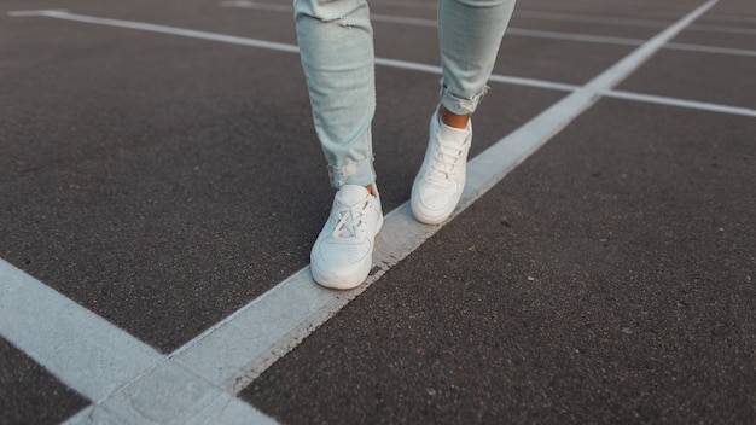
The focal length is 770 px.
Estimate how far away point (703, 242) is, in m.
1.52
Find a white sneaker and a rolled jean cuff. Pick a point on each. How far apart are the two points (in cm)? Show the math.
White sneaker: at (441, 173), depth ~ 155.2 cm
Rolled jean cuff: at (460, 102), depth ~ 150.9 cm
Offset across the image ~ 14.1 cm
Depth offset = 155.2 - 150.9 = 4.3 cm
Distance = sqrt(offset across the image**2 + depth offset**2) = sqrt(14.1**2 + 4.3**2) = 14.7 cm
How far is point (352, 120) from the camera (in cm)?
135.9
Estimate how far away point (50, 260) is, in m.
1.39
